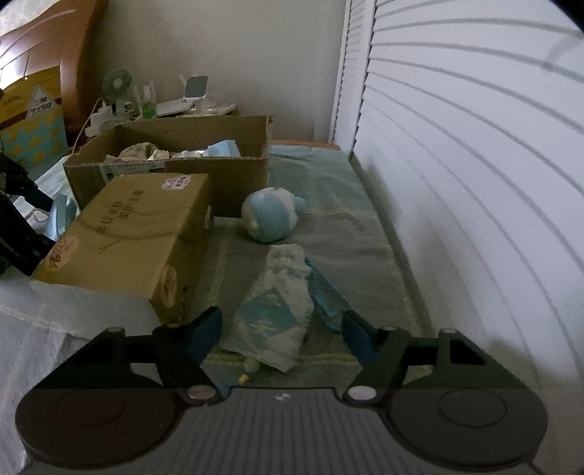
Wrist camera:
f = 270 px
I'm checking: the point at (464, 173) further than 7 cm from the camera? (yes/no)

Yes.

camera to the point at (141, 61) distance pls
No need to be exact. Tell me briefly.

Roughly 69 cm.

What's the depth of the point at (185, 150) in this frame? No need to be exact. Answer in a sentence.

That's 31 cm.

